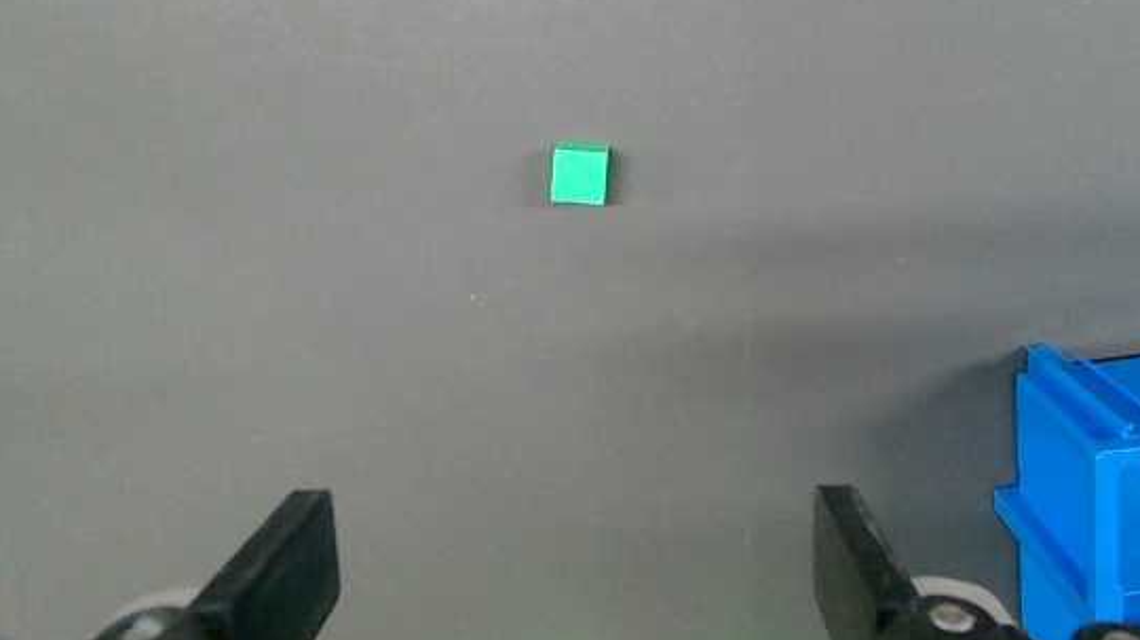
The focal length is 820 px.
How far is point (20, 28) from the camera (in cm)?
54.9
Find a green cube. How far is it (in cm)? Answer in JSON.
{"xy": [577, 161], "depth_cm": 53.6}
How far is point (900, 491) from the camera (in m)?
0.627
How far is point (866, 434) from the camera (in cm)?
61.6
